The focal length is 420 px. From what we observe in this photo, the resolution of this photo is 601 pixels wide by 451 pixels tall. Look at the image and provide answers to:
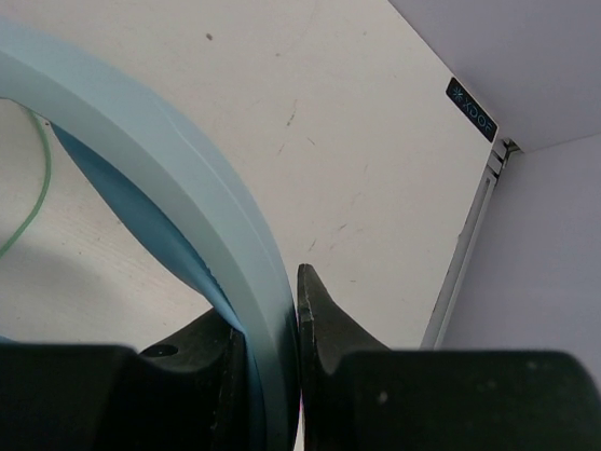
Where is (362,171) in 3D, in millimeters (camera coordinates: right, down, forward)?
(70, -62, 484)

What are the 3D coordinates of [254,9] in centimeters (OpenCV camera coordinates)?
(-4.8, -22.4, 43.4)

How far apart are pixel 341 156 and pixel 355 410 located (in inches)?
17.71

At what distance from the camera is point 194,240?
8.6cm

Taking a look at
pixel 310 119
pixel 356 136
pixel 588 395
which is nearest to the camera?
pixel 588 395

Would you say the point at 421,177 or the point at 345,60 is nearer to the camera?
the point at 345,60

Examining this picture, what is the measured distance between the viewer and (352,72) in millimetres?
491

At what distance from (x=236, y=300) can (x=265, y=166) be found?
342mm

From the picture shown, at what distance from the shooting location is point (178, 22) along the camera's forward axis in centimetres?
39.3

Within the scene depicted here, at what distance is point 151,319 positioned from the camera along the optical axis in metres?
0.356

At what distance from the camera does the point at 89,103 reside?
0.256 feet

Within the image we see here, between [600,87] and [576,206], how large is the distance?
0.147 meters

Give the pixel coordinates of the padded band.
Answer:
(173, 167)

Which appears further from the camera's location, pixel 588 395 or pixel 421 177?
pixel 421 177

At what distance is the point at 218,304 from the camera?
92 mm

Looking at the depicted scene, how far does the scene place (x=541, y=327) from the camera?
0.474 metres

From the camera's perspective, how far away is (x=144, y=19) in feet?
1.238

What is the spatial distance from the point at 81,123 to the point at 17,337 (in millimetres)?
303
